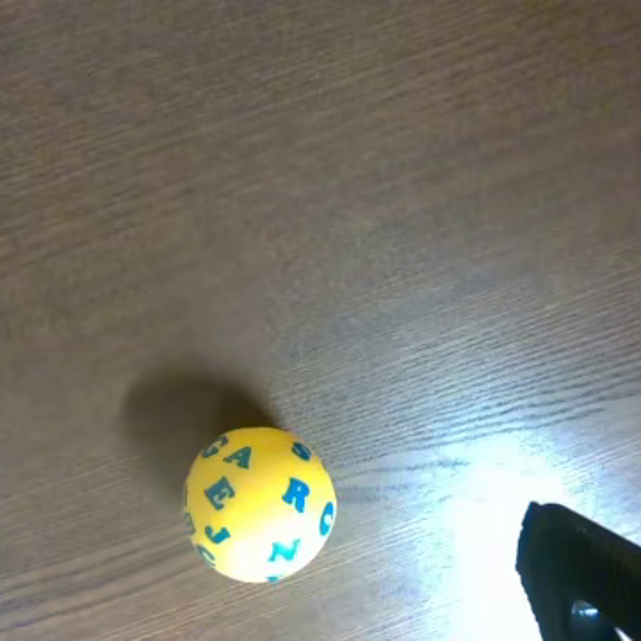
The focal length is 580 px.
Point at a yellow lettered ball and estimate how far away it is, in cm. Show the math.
Location: (259, 497)
Edges: (259, 428), (259, 581)
Apparent span = 581 - 428 = 153 px
True span ≈ 6.0 cm
Distance = focal length * true span / apparent span = 580 * 6.0 / 153 = 22.7 cm
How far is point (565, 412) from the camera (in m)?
0.30
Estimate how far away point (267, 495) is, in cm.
22.8
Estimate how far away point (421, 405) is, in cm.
29.2
